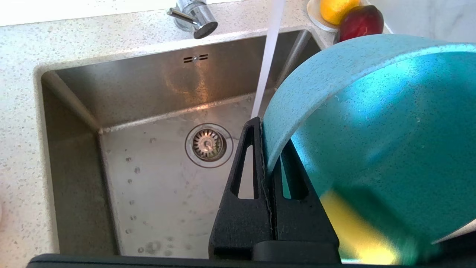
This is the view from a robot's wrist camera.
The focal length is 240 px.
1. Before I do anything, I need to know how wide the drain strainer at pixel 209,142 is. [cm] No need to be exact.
~11 cm.
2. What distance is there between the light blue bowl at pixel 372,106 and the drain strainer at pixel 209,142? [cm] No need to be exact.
~47 cm.
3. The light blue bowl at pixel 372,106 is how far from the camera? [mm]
~144 mm.
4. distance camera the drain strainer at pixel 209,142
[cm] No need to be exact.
~59 cm.
